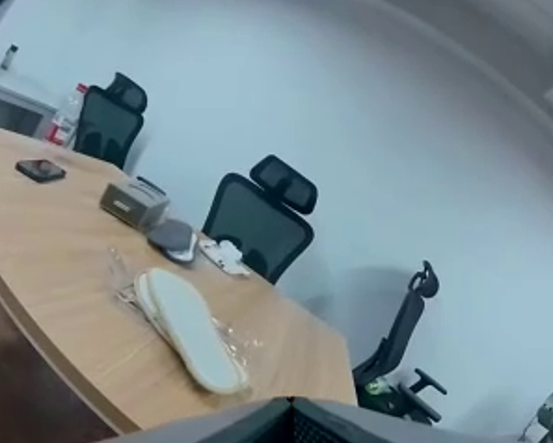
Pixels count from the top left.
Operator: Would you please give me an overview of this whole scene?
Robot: A tilted view shows a meeting-style room with a light wooden table and black office chairs against a pale wall. On the table are a pair of flat white slipper-like soles with clear plastic, a grey box, a grey rounded item and a dark flat object. Part of a dark gripper shows at the bottom edge.
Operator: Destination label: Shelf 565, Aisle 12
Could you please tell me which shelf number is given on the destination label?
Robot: The label gives shelf 565.
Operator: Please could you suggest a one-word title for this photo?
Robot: Office
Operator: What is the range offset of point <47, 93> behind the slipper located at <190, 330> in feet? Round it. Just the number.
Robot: 6
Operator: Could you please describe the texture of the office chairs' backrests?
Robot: The backrests look like a dark, see-through mesh.
